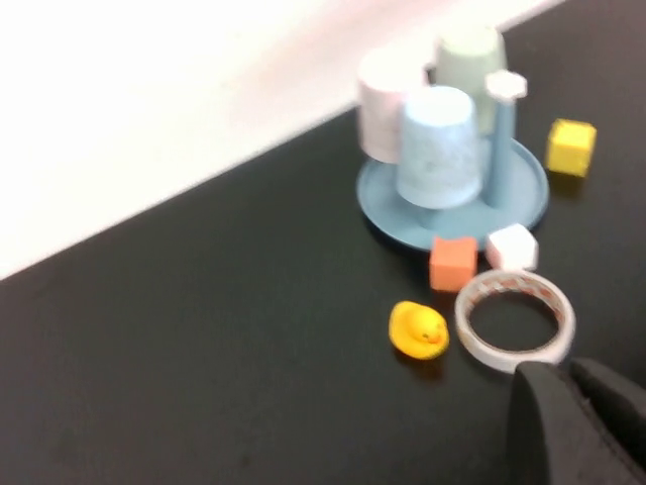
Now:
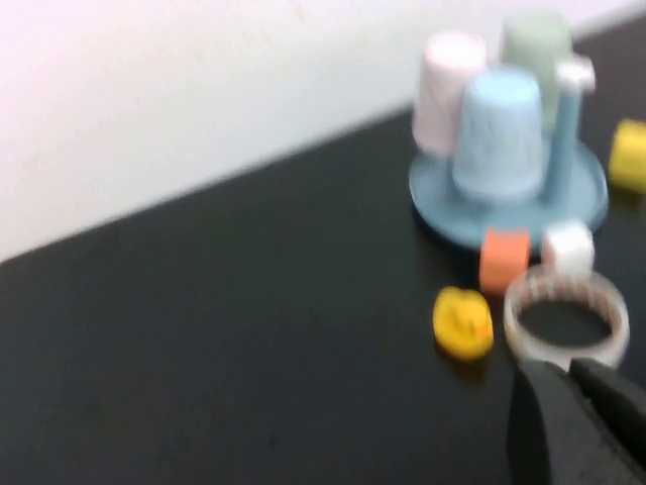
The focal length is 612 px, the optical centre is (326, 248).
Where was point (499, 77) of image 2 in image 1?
[433, 99]
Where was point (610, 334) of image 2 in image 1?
[557, 330]
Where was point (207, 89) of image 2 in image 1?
[149, 116]
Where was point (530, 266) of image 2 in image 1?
[477, 269]
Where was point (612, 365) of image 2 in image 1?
[557, 362]
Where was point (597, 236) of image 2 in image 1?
[540, 230]
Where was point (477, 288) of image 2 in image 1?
[429, 293]
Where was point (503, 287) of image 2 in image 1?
[453, 292]
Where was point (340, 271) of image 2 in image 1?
[298, 289]
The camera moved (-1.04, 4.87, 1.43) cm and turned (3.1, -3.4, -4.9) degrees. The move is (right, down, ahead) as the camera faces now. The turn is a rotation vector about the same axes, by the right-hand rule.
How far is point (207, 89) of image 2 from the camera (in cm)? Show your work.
Same point in image 1: (149, 116)
Lens distortion: small
Without the rotation = (149, 116) rotated by (-3.1, 3.4, 4.9) degrees = (199, 139)
Parallax in y = 139 - 89 = 50 px
Pixels from centre = 139 - 248 = -109 px
Depth = (focal length · move down - pixels from centre · move ahead) / parallax = (612 · 4.87 - (-109) · 1.43) / 50 = (2980.44 - (-155.87)) / 50 = 3136.31 / 50 = 62.7 cm
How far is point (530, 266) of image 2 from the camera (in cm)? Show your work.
Same point in image 1: (477, 269)
Lens distortion: small
Without the rotation = (477, 269) rotated by (-3.1, 3.4, 4.9) degrees = (513, 318)
Parallax in y = 318 - 266 = 52 px
Pixels from centre = 318 - 248 = 70 px
Depth = (focal length · move down - pixels from centre · move ahead) / parallax = (612 · 4.87 - 70 · 1.43) / 52 = (2980.44 - 100.1) / 52 = 2880.34 / 52 = 55.4 cm
